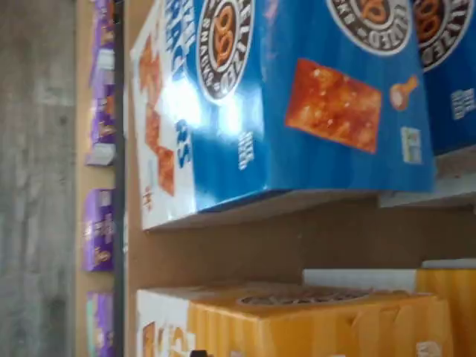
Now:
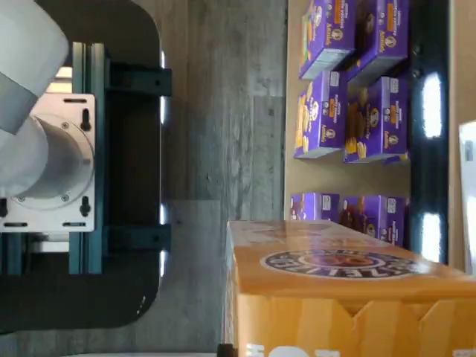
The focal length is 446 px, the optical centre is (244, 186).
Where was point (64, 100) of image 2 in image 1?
out of view
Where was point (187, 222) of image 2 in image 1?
out of view
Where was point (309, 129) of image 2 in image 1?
[92, 128]
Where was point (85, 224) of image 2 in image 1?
out of view
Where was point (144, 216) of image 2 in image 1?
out of view
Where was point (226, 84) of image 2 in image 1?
[11, 89]
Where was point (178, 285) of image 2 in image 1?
out of view
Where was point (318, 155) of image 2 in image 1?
[107, 158]
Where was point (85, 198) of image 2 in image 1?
out of view
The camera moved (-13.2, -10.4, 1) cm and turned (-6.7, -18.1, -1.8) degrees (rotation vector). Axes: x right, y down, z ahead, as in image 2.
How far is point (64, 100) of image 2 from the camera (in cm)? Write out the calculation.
In image 1: out of view, so can't triangulate
Depth by eye: about 62.5 cm
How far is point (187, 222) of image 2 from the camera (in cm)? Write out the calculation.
In image 1: out of view, so can't triangulate
Depth by eye: about 103.8 cm
